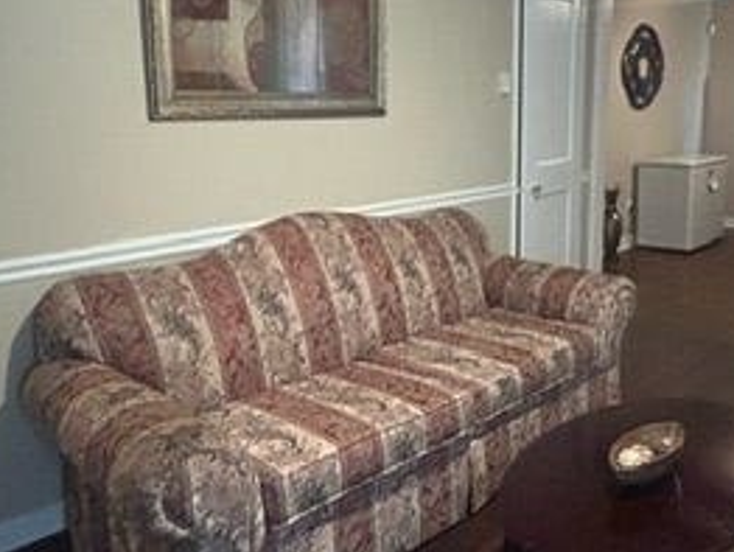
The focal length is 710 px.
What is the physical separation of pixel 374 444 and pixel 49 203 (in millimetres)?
1273

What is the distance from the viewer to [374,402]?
2196 mm

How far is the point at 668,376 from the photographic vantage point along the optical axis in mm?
3526

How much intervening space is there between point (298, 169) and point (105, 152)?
77cm

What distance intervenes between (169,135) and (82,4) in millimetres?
489

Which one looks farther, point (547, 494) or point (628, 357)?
point (628, 357)

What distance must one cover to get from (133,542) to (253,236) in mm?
1099

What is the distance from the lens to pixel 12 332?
7.50 ft

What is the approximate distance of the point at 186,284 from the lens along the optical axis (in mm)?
2353

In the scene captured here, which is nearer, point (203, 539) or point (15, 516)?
point (203, 539)

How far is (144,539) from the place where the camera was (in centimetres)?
186

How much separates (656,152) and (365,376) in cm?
535

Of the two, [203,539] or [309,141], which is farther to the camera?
[309,141]

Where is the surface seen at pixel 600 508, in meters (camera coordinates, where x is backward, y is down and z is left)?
(-1.69, 0.55, -0.57)

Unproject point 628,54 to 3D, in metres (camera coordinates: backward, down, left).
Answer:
(-6.02, -1.98, -2.35)

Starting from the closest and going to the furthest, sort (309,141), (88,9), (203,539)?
(203,539)
(88,9)
(309,141)

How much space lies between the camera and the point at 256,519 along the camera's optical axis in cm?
170

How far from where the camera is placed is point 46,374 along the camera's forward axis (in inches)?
84.1

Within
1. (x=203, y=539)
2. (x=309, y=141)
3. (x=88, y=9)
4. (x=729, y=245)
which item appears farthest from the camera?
(x=729, y=245)

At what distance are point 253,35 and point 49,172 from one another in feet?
2.90

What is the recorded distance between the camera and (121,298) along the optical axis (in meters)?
2.23

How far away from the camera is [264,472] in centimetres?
182

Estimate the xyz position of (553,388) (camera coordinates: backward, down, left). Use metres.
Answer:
(-2.59, 0.41, -0.70)
